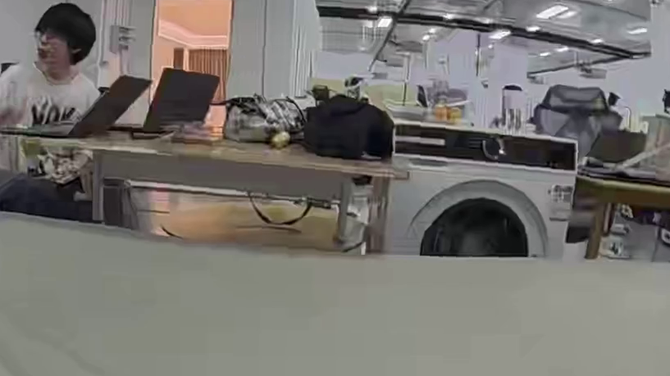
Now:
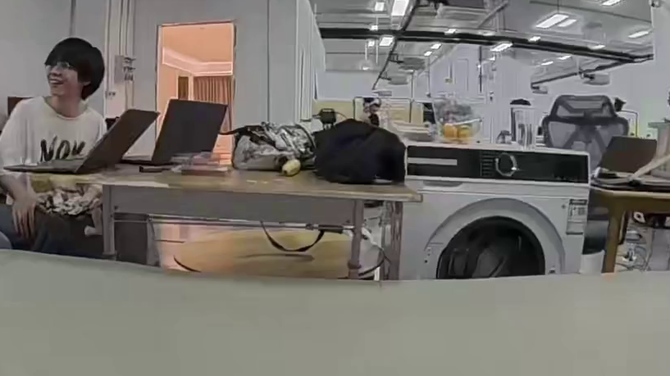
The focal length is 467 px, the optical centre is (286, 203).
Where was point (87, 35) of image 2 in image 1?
[81, 2]
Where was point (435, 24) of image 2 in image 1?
[433, 8]
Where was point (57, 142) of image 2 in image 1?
[47, 107]
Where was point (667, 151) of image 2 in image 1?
[656, 146]
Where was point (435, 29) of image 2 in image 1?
[433, 13]
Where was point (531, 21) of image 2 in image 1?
[531, 11]
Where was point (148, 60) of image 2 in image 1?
[143, 30]
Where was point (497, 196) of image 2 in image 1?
[483, 178]
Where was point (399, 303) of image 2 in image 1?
[388, 277]
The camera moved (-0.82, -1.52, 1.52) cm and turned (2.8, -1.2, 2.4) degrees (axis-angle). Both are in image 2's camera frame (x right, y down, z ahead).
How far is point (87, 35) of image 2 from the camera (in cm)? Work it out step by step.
Same point in image 1: (81, 2)
Lens distortion: too large to triangulate
Depth by eye ~ 556.2 cm
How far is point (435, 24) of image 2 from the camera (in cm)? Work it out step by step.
Same point in image 1: (433, 8)
Lens distortion: too large to triangulate
Depth by eye ~ 782.1 cm
